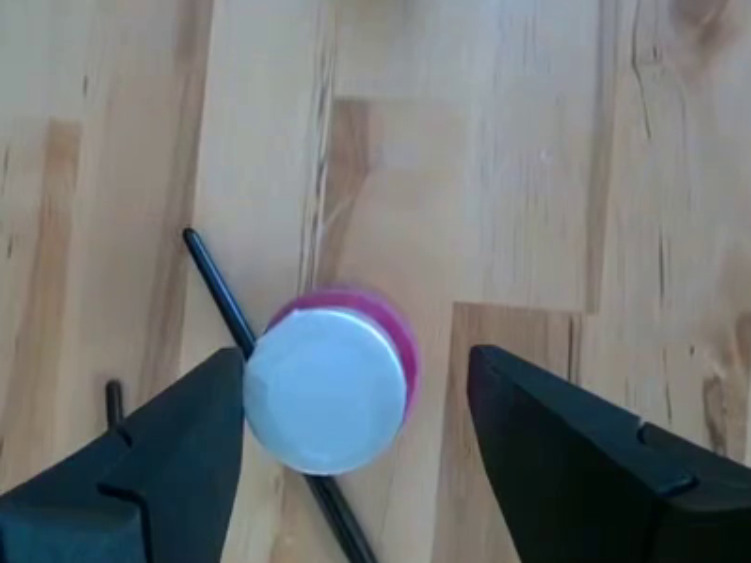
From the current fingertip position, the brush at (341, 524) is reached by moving 0.0 cm left, 8.9 cm down and 5.5 cm forward.
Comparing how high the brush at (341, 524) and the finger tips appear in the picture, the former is lower.
